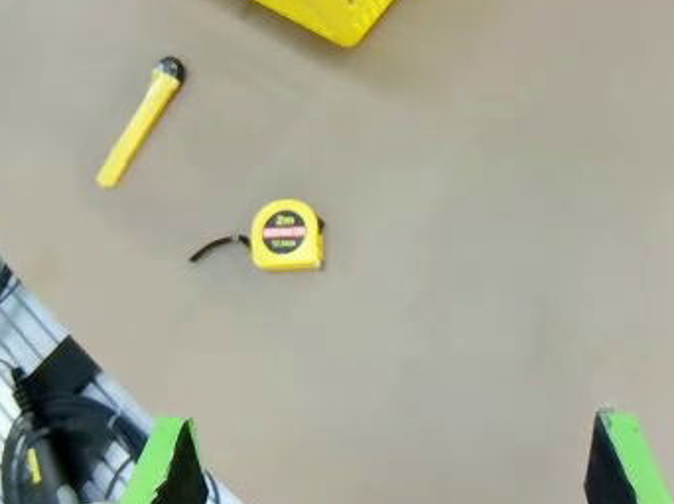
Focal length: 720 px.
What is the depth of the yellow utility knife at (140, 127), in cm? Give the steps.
Actual span ~ 14.3 cm
Opposite edges: (108, 188), (177, 59)
Span in the image = sqrt((177 - 108)**2 + (188 - 59)**2) = 146 px
Distance from the camera = focal length * actual span / span in the image = 720 * 14.3 / 146 = 70.5 cm
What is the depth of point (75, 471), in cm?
72.5
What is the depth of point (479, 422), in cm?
53.3
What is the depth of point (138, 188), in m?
0.66
